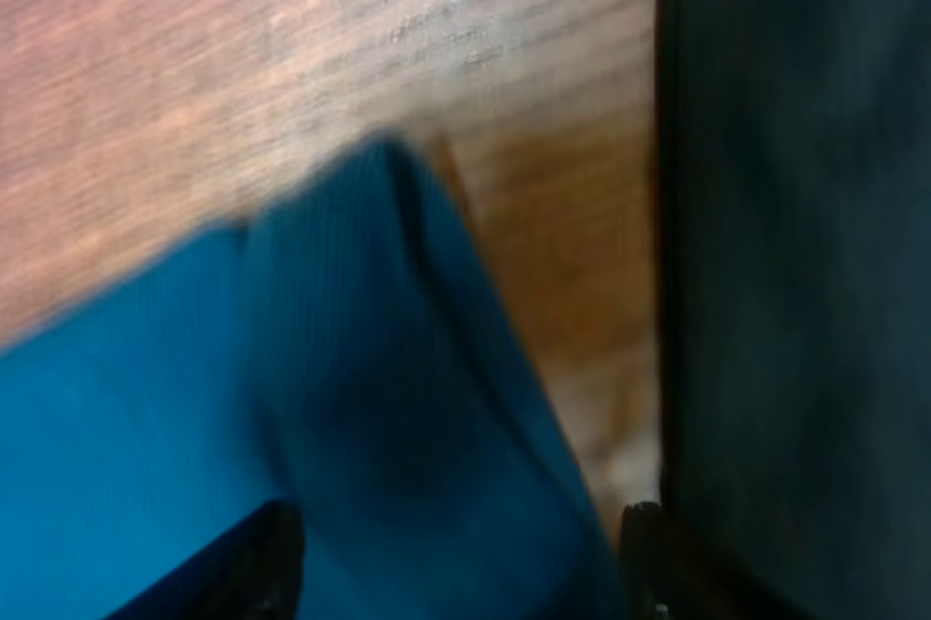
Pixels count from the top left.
[INFO] the navy garment at pixel [299, 368] height off gripper centerline, wrist view (inches; count up as positive): 0.7
[INFO] fingers-to-cloth at pixel [847, 109] vertical offset, tool frame (inches; positive means up): 2.5
